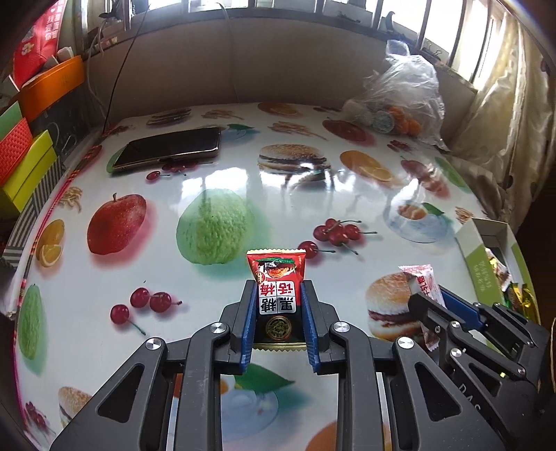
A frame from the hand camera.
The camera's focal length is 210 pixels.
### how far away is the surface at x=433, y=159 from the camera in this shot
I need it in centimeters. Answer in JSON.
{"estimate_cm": 33.0}

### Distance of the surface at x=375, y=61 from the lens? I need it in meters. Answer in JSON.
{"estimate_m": 0.332}

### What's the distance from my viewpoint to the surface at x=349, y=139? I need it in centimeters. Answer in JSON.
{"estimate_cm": 31.5}

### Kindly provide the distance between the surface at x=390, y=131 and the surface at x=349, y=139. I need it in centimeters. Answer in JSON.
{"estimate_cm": 13.4}

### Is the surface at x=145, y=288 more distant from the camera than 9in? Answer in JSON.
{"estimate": false}

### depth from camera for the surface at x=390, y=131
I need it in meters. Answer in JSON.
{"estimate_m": 0.359}

